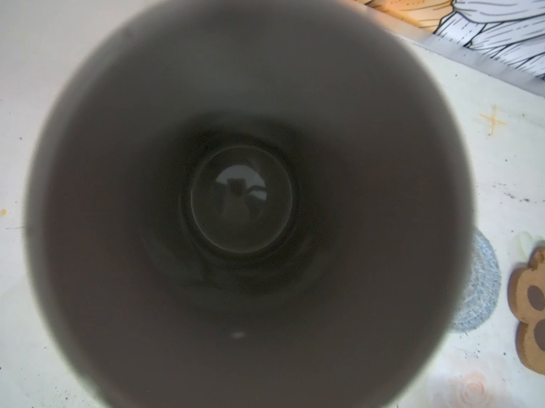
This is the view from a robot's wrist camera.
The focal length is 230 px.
Measured from the camera, is the point at (x=6, y=167) farther than the point at (x=509, y=152)?
no
I want the depth gap: how far behind the point at (x=253, y=380) is the point at (x=500, y=377)? Measure in mm. Number only.
187
Quick one: depth of the point at (x=454, y=30)? Measure in mm. Number only.
295
Checking: how far is the point at (x=13, y=352) from my camera right now? Measure in mm. Number only.
162
How far away does the point at (x=508, y=65) sit from the point where this was shot? Measure in mm. Number only.
323
